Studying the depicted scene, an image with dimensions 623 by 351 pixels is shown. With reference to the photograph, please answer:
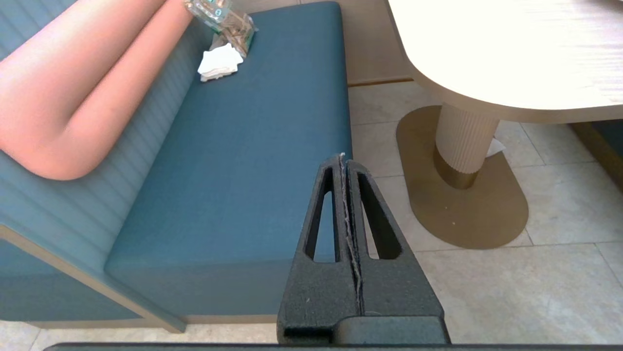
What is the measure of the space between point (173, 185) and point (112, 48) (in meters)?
0.327

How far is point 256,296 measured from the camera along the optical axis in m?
0.756

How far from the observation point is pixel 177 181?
76.6 cm

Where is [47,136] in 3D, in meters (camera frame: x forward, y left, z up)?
(0.541, 0.453, 0.068)

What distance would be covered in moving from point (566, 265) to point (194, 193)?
1.074 metres

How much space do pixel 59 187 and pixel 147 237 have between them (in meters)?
0.182

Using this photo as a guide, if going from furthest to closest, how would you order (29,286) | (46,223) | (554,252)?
(554,252), (29,286), (46,223)

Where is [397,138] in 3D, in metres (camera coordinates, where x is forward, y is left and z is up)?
(1.364, -0.364, 0.165)

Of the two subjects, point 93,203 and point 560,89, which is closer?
point 560,89

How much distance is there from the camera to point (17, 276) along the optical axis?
672 mm

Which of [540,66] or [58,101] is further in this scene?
[58,101]

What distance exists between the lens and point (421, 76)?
0.409 m

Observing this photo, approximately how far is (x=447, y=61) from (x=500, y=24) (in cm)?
12.1

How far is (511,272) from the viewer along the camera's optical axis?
94.7 centimetres

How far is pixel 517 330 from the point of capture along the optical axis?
0.848 m

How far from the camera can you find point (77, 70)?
0.610 m

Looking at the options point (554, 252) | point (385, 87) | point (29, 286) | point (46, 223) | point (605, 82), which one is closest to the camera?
point (605, 82)

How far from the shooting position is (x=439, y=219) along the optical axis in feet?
3.573

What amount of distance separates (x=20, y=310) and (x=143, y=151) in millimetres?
570

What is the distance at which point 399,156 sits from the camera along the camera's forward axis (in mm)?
1300

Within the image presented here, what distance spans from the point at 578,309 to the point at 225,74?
1.259 metres

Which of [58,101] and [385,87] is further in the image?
[385,87]

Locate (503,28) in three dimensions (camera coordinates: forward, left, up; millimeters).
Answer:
(447, -270, 209)
